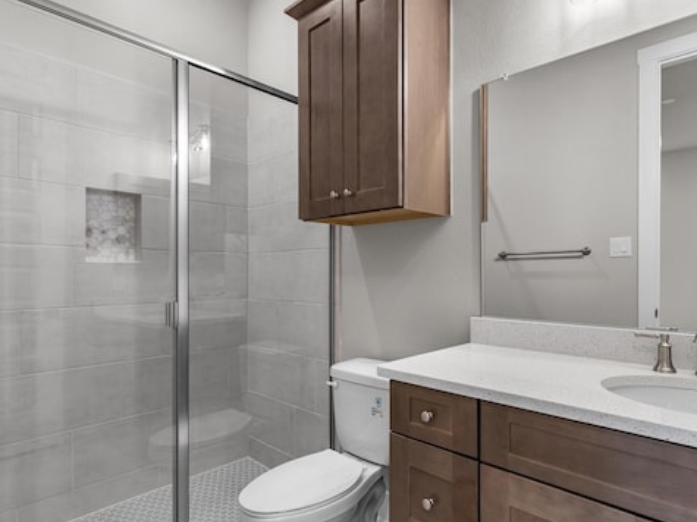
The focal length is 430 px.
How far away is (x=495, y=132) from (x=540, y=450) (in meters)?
1.12

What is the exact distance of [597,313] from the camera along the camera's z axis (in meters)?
1.30

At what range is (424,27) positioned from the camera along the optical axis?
1591 millimetres

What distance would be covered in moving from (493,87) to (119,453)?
2.12 metres

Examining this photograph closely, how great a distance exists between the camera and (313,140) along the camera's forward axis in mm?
1826

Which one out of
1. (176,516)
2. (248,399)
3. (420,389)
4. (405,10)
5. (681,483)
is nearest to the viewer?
(681,483)

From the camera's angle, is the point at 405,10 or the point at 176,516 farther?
the point at 176,516

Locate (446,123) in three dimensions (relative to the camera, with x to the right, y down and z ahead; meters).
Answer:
(0.39, -0.54, 1.69)

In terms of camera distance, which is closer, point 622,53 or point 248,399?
point 622,53

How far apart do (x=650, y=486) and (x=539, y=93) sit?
1.23 m

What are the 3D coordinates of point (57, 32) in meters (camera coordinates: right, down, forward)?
(-1.11, -0.88, 1.82)

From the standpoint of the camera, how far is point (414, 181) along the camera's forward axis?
5.05 ft

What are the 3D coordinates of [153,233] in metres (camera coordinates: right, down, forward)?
(-0.82, -0.11, 1.96)

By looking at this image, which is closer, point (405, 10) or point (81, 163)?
point (405, 10)

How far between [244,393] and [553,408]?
166cm

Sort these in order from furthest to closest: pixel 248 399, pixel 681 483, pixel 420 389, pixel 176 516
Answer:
pixel 248 399
pixel 176 516
pixel 420 389
pixel 681 483

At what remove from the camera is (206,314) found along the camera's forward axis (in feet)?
6.68

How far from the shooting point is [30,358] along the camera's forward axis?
6.01 ft

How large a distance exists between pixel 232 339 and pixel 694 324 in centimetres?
183

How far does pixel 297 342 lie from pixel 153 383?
67 cm

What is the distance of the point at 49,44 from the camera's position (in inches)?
72.5

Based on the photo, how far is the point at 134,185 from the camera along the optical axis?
1952mm

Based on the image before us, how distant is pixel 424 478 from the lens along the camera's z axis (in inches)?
42.9
